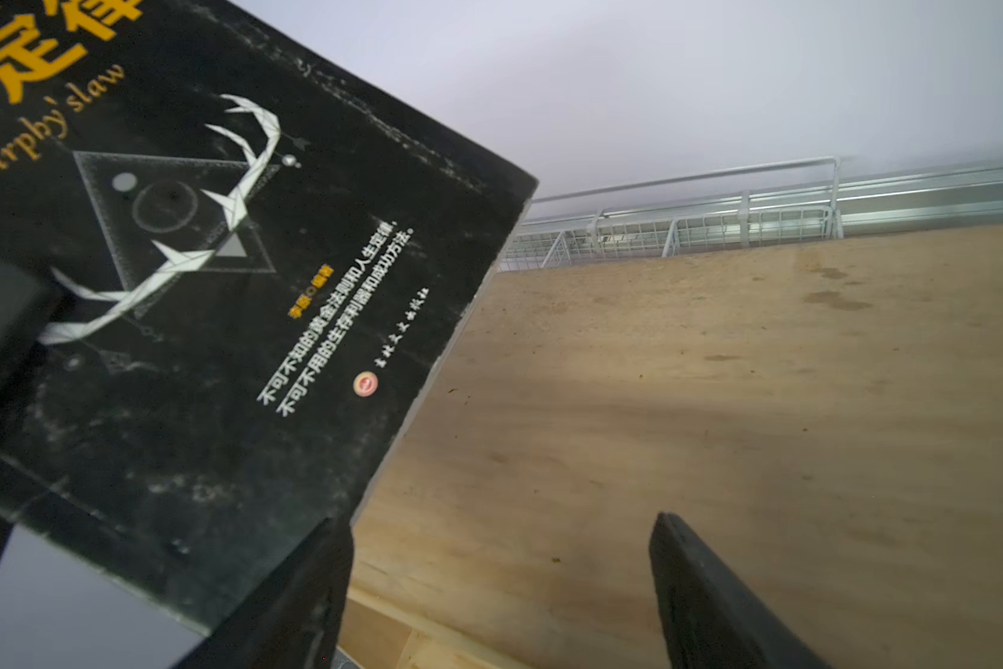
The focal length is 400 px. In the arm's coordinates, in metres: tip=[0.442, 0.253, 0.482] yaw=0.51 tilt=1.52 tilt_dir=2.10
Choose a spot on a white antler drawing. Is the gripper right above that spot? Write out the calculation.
White antler drawing: at (188, 262)
Where the gripper would land: (540, 622)
Gap right in the image ≈ -0.069 m
Gap up in the image ≈ 0.051 m
Image right, in the arm's axes = (cos(yaw), sin(yaw)) = (cos(0.51), sin(0.51)) = (0.873, 0.488)
Image up, in the arm's axes = (-sin(yaw), cos(yaw)) = (-0.488, 0.873)
Move = gap right × image right + gap up × image up = -0.069 × (0.873, 0.488) + 0.051 × (-0.488, 0.873) = (-0.085, 0.011) m
Goal = tip + move = (0.442, 0.253) + (-0.085, 0.011) = (0.357, 0.264) m
Distance to move = √((-0.085)² + 0.011²) = 0.086 m
Lined up (within 0.02 m)? 0.086 ≥ 0.02, so no
